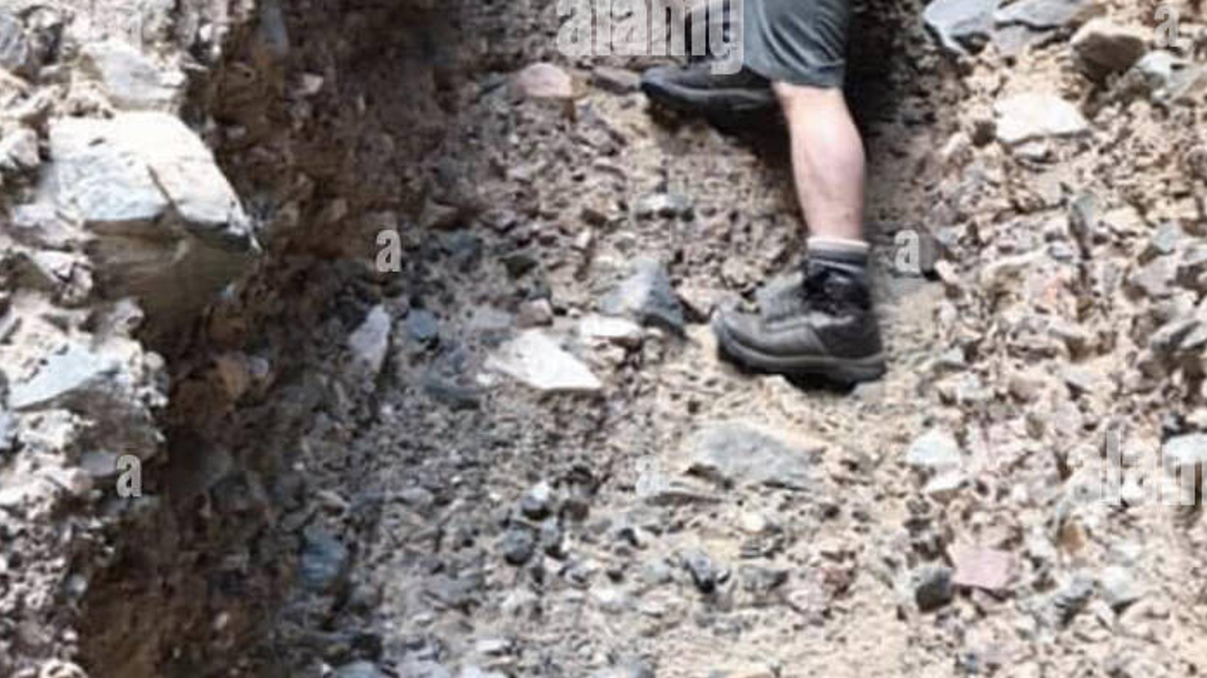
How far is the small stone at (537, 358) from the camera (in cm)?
300.8
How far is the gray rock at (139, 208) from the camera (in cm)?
207.4
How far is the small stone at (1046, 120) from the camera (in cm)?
315.4
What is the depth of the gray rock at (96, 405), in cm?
190.6
